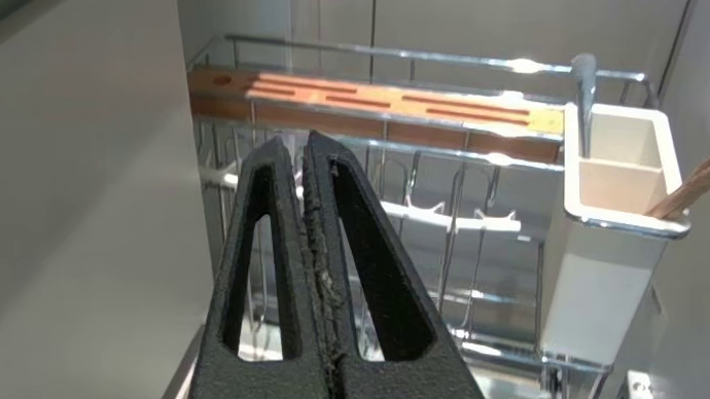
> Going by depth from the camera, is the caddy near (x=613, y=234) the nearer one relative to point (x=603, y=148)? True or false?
True
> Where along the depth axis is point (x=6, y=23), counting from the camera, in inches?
About 11.2 inches.
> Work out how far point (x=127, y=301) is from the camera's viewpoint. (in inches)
Around 17.2 inches.
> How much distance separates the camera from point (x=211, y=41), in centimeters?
It's 77.3 centimeters away.
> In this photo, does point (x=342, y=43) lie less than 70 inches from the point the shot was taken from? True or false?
True
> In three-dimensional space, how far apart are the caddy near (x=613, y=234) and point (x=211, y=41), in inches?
Around 19.1 inches, point to point.
